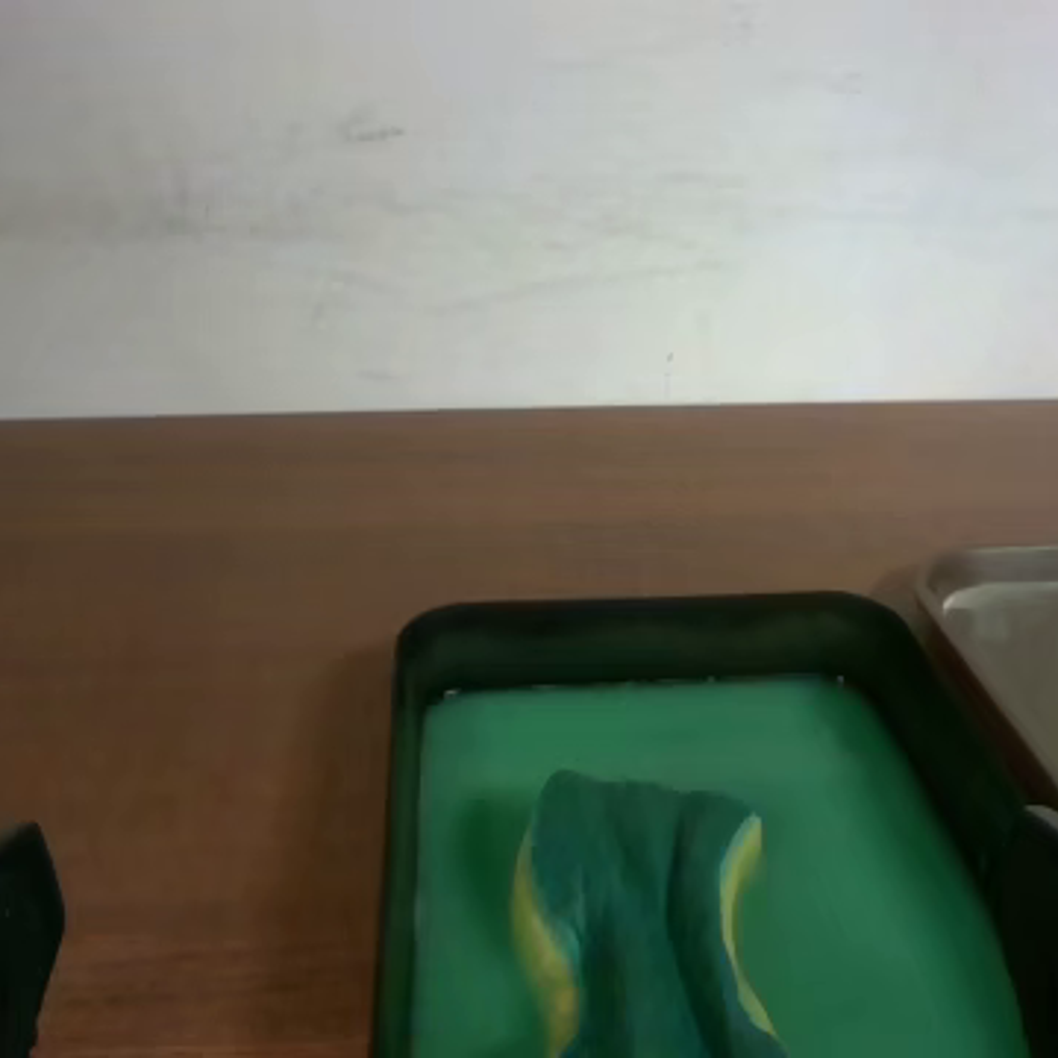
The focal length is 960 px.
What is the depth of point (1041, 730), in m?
0.36
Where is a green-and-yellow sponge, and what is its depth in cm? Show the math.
Location: (639, 853)
Endpoints: (512, 915), (733, 915)
Span in the image = 733 − 512 = 221 px
Actual span ≈ 6.0 cm
Distance = focal length × actual span ÷ span in the image = 960 × 6.0 ÷ 221 = 26.1 cm
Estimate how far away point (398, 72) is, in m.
0.53
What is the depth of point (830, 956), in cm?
27.2
